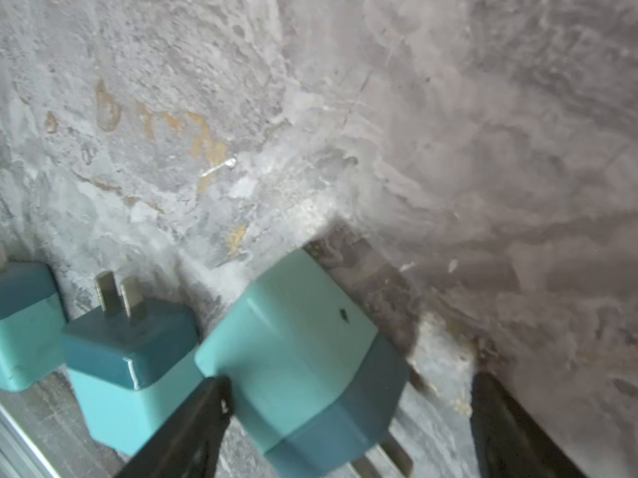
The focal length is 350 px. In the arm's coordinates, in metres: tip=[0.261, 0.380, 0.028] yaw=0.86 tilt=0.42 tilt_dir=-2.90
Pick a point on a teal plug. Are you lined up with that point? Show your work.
Teal plug: at (298, 338)
Spot straight below the gripper: (357, 398)
Gap right in the picture ≈ -0.011 m
Gap up in the picture ≈ 0.022 m
Picture right, in the arm's axes = (cos(yaw), sin(yaw)) = (cos(0.86), sin(0.86)) = (0.652, 0.758)
Picture up, in the arm's axes = (-sin(yaw), cos(yaw)) = (-0.758, 0.652)
Move = gap right × picture right + gap up × picture up = -0.011 × (0.652, 0.758) + 0.022 × (-0.758, 0.652) = (-0.024, 0.006) m
Target = tip + move = (0.261, 0.380) + (-0.024, 0.006) = (0.237, 0.386) m
Length of the move = √((-0.024)² + 0.006²) = 0.025 m
Lined up (within 0.02 m)? 0.025 ≥ 0.02, so no
